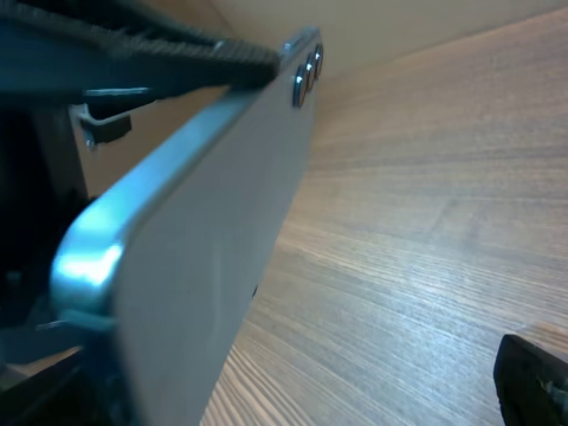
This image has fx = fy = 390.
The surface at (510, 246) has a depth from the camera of 26.9 centimetres.
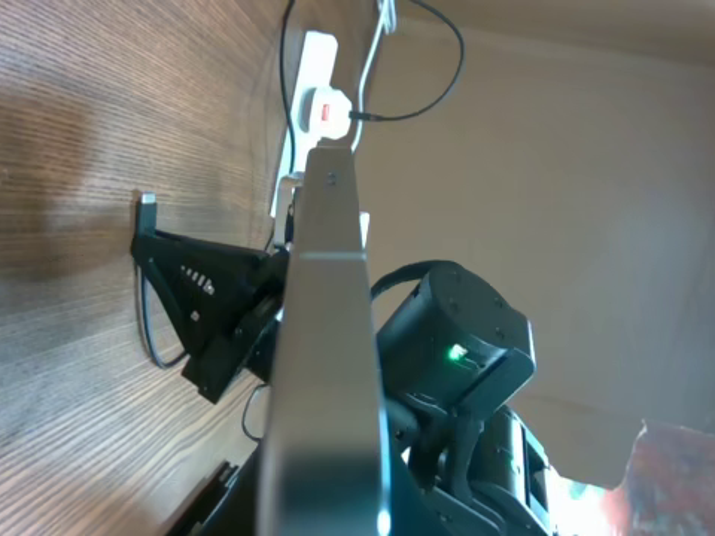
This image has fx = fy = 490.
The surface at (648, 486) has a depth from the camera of 232.4 centimetres.
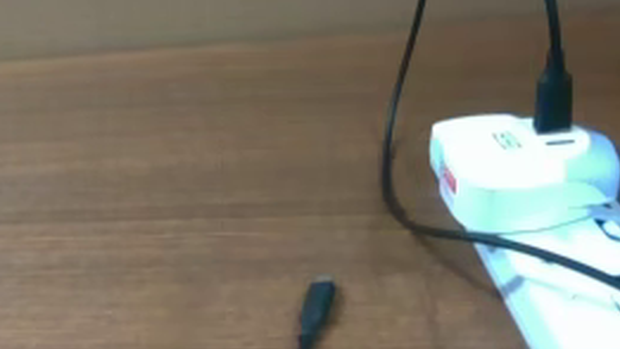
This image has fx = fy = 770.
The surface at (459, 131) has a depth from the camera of 38.2 centimetres.
